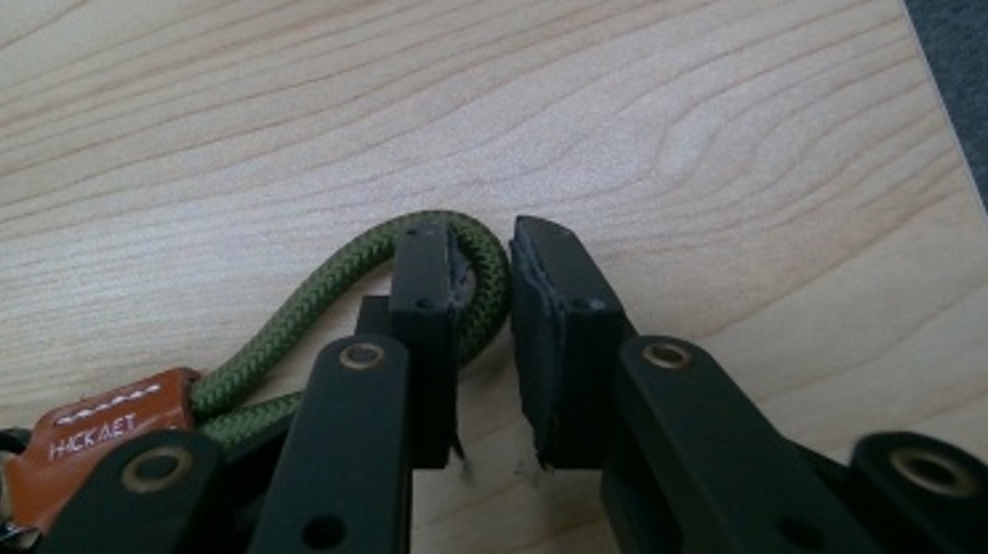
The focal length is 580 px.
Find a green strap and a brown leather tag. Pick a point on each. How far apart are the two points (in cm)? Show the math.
Green strap: pixel (222, 387), depth ≈ 10.5 cm
Brown leather tag: pixel (86, 427), depth ≈ 10.6 cm
Difference across the image ≈ 2.7 cm
Depth difference = 10.6 - 10.5 = 0.1 cm
Total distance = sqrt(difference across the image^2 + depth difference^2) = sqrt(2.7^2 + 0.1^2) = 2.7 cm
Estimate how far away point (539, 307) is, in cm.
7.8
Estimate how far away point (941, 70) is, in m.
0.111
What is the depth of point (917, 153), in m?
0.106
